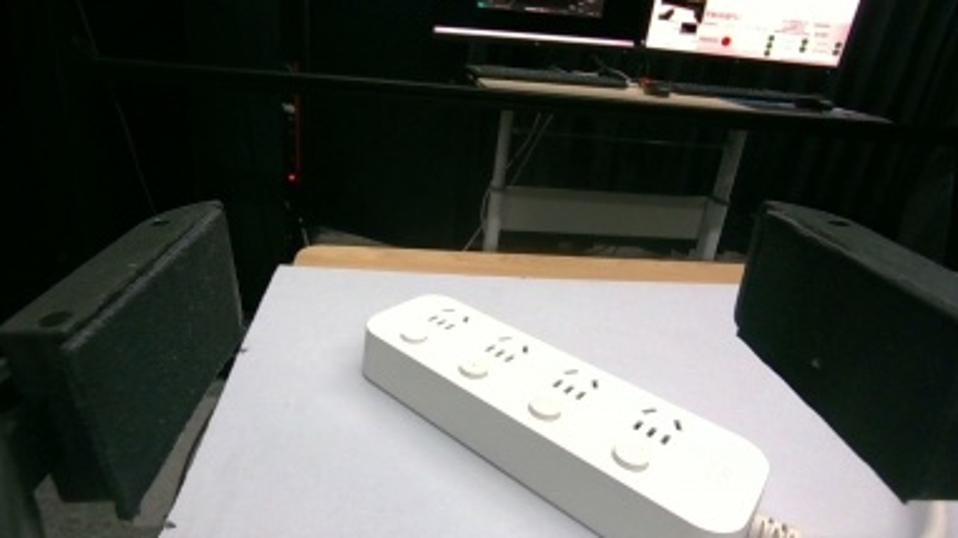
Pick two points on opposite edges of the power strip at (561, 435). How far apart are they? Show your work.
Physical span ≈ 18.7 cm
Edges: (368, 342), (747, 524)
Apparent span = sqrt((747 - 368)^2 + (524 - 342)^2) = 420 px
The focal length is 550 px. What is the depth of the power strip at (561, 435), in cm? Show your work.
Depth = focal length * physical span / apparent span = 550 * 18.7 / 420 = 24.5 cm
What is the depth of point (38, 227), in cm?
119.1
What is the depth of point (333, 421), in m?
0.271
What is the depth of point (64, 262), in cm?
116.0
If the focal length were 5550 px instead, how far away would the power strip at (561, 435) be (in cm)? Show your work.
Depth = focal length * physical span / apparent span = 5550 * 18.7 / 420 = 247.1 cm
